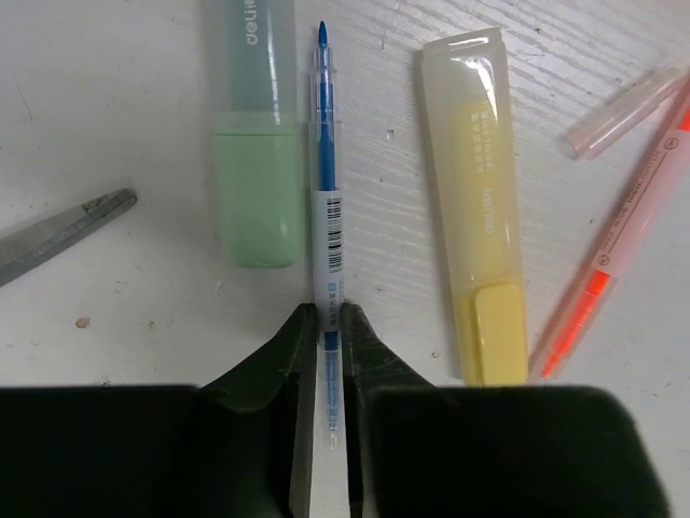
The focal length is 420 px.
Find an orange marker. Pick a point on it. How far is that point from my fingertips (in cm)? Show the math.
Where the fingertips would meet: at (331, 311), depth: about 14.9 cm
Orange marker: at (660, 175), depth: about 13.5 cm
Forward = object depth - fingertip depth = 13.5 - 14.9 = -1.4 cm
Right of the fingertips: about 10.7 cm
Down from the fingertips: about -4.5 cm
Straight-line distance = sqrt(forward^2 + right^2 + down^2) = sqrt((-1.4)^2 + 10.7^2 + (-4.5)^2) = 11.7 cm
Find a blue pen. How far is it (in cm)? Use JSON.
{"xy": [327, 199], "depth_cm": 12.9}
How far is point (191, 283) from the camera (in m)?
0.146
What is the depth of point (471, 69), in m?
0.117
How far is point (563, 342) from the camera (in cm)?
15.4
